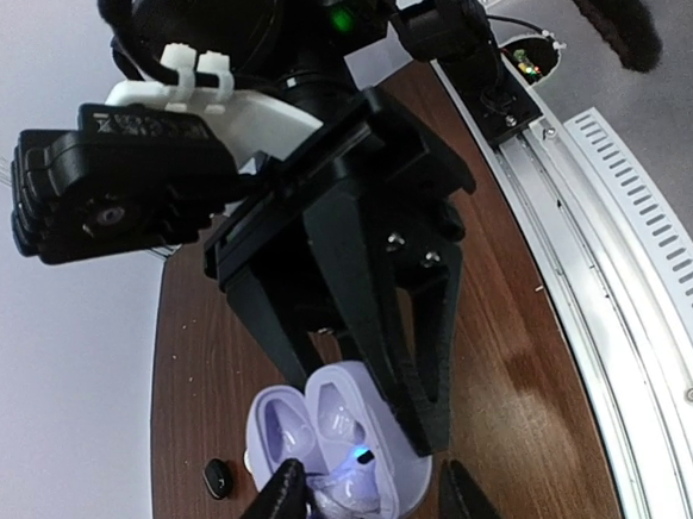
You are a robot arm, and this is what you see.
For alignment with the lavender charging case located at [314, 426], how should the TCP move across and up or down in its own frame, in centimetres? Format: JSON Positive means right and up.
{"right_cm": -1.6, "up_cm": 0.3}
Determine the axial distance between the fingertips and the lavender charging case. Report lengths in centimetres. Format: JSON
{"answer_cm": 1.6}
